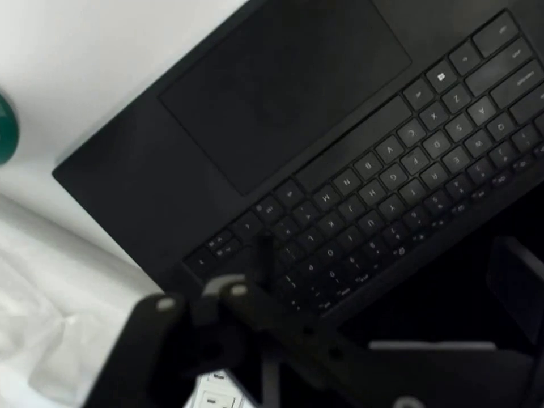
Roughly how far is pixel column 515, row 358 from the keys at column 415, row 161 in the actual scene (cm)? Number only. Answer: 21.8
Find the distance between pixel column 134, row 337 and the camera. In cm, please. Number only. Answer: 9.8
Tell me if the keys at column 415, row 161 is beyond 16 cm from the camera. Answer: Yes
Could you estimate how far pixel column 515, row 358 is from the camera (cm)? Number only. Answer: 8.9
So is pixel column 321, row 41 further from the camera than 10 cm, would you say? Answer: Yes
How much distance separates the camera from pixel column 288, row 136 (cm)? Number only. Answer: 29.1
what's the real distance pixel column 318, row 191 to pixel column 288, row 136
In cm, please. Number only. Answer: 4.5
